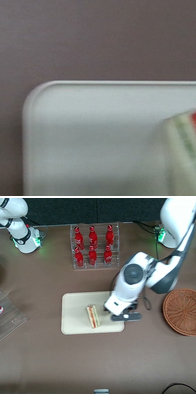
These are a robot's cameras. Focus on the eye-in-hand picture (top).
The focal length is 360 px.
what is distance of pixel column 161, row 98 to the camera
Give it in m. 0.386 meters
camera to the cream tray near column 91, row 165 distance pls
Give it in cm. 38.2 centimeters
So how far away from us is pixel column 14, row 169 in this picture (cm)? 37.5 centimeters
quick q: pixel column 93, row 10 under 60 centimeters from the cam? Yes
